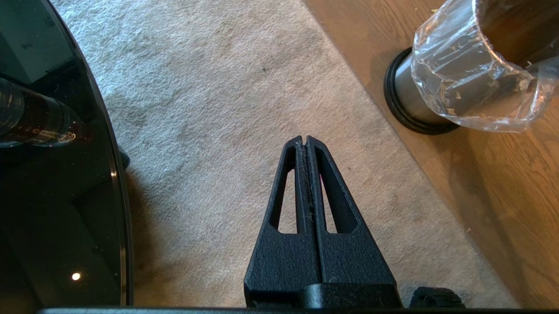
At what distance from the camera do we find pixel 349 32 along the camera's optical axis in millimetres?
741

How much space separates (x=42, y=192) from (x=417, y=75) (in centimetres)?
52.5

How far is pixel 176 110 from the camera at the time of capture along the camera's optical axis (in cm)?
69.9

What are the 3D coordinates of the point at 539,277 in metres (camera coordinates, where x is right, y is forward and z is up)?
(0.615, 0.676, -0.268)

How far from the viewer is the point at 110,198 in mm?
230

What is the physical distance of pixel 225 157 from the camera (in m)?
0.687

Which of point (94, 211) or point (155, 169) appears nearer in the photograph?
point (94, 211)

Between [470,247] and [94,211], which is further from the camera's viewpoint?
[470,247]

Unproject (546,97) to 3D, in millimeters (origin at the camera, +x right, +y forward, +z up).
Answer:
(363, 386, 92)

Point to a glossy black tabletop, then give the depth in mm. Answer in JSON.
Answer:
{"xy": [53, 174], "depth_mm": 231}

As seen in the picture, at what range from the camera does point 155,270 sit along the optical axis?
25.70 inches

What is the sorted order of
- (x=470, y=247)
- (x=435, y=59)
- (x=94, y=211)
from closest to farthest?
(x=94, y=211), (x=435, y=59), (x=470, y=247)

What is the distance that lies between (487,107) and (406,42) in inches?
15.87

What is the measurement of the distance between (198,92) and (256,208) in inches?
12.61

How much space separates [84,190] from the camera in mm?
229

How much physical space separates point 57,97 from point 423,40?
507 millimetres

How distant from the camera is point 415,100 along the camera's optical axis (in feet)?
2.122

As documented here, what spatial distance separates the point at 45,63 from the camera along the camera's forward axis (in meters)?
0.249
